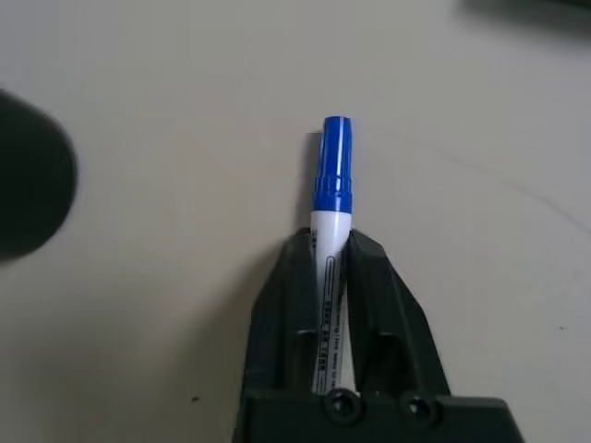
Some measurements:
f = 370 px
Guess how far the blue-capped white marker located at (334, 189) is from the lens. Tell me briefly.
From the viewpoint of this photo, the blue-capped white marker located at (334, 189) is 0.115m away.
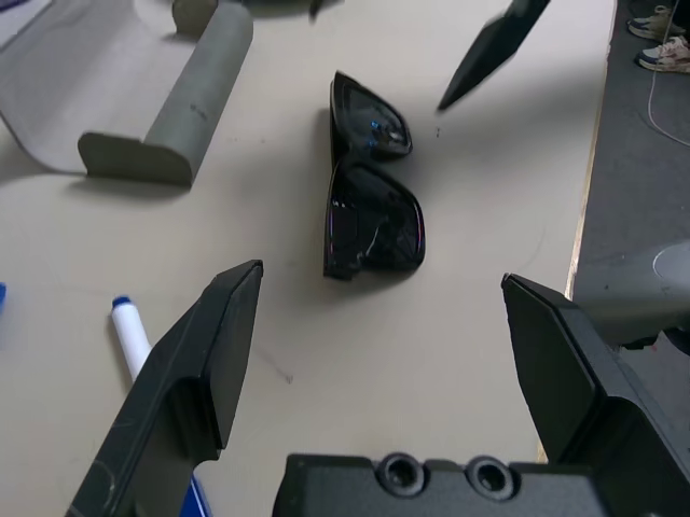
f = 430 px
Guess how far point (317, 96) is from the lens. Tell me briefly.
From the viewpoint of this photo, point (317, 96) is 0.290m away.
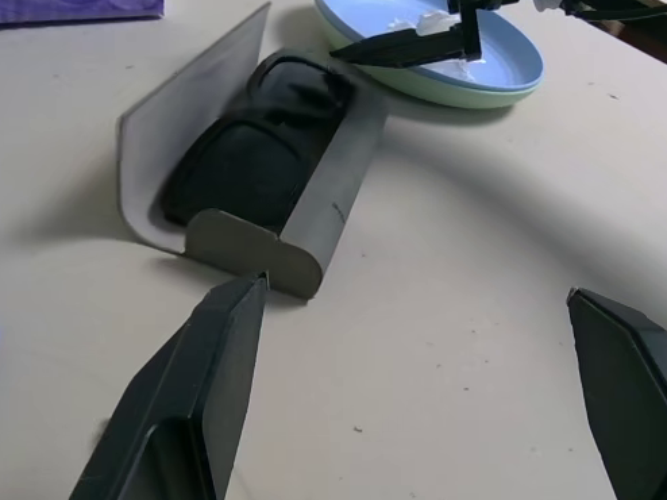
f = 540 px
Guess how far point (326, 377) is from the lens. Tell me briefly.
From the viewpoint of this photo, point (326, 377) is 0.204m away.
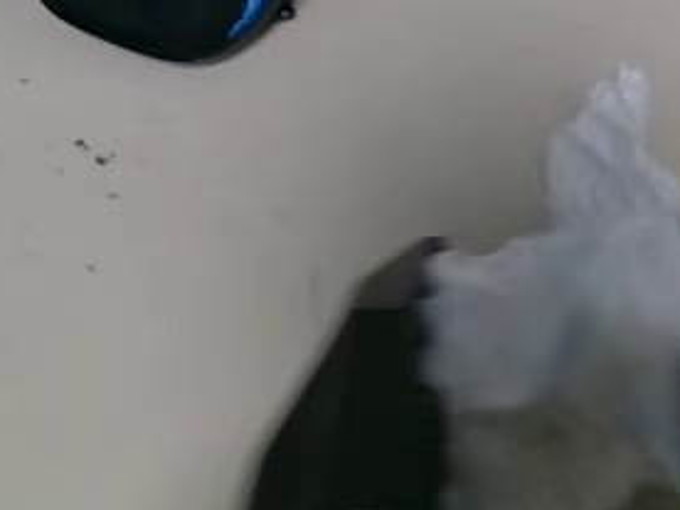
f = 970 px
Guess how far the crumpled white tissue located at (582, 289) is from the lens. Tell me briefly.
From the viewpoint of this photo, the crumpled white tissue located at (582, 289) is 0.104m away.
